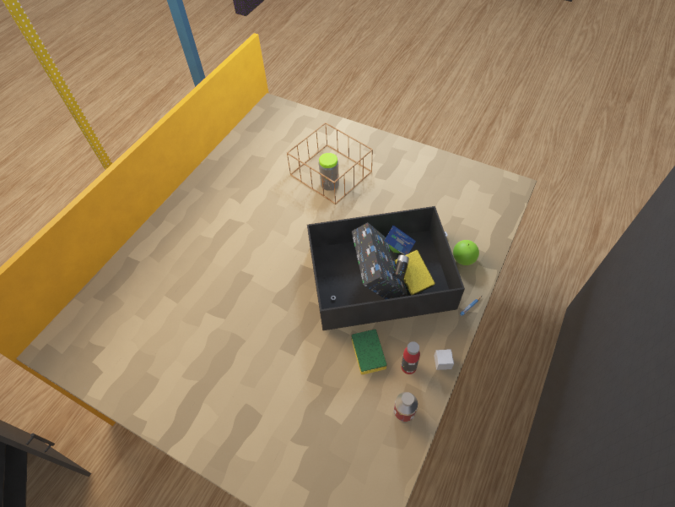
Operator: Need depth of the card at 400,241 from the camera. Report lengths in meters. Digits only.
Robot: 1.42
Operator: I'd like the distance from the camera to the surface at 424,453. Report lengths in meters. Digits only.
Robot: 1.19
Operator: Measure the sponge at 417,275 to the box at 377,263, straight line. Report lengths in meters. Digits only.
Robot: 0.15
Operator: Depth estimate for the box at 377,263, please. Report lengths in meters. Digits only.
Robot: 1.31
